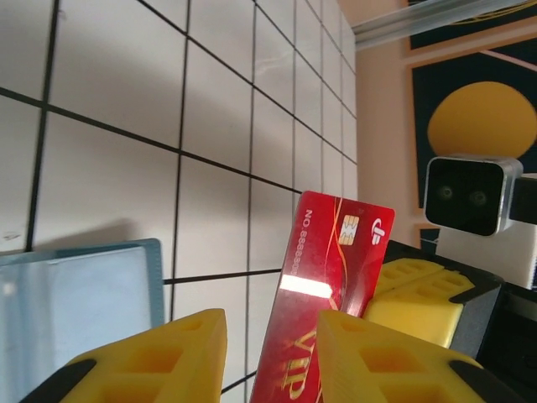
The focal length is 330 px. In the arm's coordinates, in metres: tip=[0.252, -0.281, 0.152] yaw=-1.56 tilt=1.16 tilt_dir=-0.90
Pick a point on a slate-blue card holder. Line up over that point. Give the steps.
Slate-blue card holder: at (76, 285)
Where the gripper would land: (32, 293)
Gap right in the image ≈ 0.021 m
Gap up in the image ≈ 0.003 m
Image right, in the arm's axes = (cos(yaw), sin(yaw)) = (cos(-1.56), sin(-1.56)) = (0.011, -1.000)
Image up, in the arm's axes = (-sin(yaw), cos(yaw)) = (1.000, 0.011)
Move = gap right × image right + gap up × image up = 0.021 × (0.011, -1.000) + 0.003 × (1.000, 0.011) = (0.003, -0.021) m
Target = tip + move = (0.252, -0.281) + (0.003, -0.021) = (0.255, -0.302) m
Distance to move = √(0.003² + (-0.021)²) = 0.021 m
Lined up to begin with (within 0.02 m)? 0.021 ≥ 0.02, so no
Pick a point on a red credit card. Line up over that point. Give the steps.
Red credit card: at (336, 278)
Where the gripper would land: (32, 293)
Gap right in the image ≈ 0.037 m
Gap up in the image ≈ 0.011 m
Image right, in the arm's axes = (cos(yaw), sin(yaw)) = (cos(-1.56), sin(-1.56)) = (0.011, -1.000)
Image up, in the arm's axes = (-sin(yaw), cos(yaw)) = (1.000, 0.011)
Move = gap right × image right + gap up × image up = 0.037 × (0.011, -1.000) + 0.011 × (1.000, 0.011) = (0.011, -0.037) m
Target = tip + move = (0.252, -0.281) + (0.011, -0.037) = (0.263, -0.318) m
Distance to move = √(0.011² + (-0.037)²) = 0.039 m
Lined up to begin with (within 0.02 m)? 0.039 ≥ 0.02, so no
